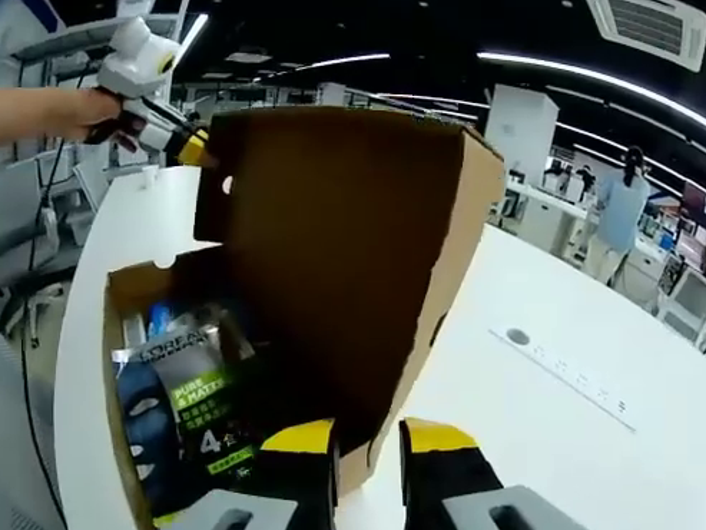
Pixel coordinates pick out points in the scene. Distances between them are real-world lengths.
the spot at 239,172 to the spot at 593,466 straight line	50 centimeters
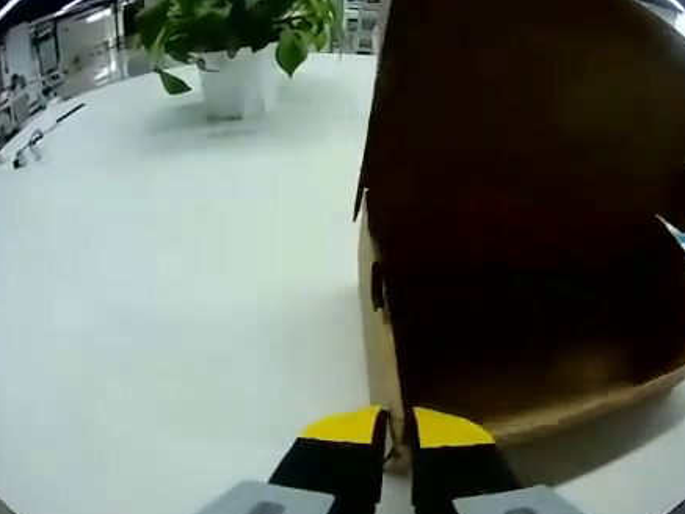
the potted plant at 245,13 to the shoe box at 540,318 straight line	50 centimeters
